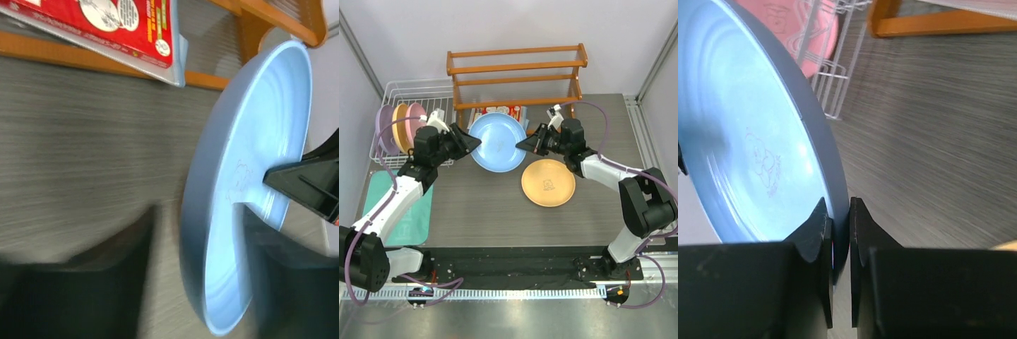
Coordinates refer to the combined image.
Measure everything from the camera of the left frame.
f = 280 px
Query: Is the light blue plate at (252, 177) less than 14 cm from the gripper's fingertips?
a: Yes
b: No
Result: a
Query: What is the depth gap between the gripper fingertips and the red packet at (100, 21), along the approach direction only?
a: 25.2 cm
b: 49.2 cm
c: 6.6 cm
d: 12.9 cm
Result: a
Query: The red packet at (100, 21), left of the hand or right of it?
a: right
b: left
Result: b
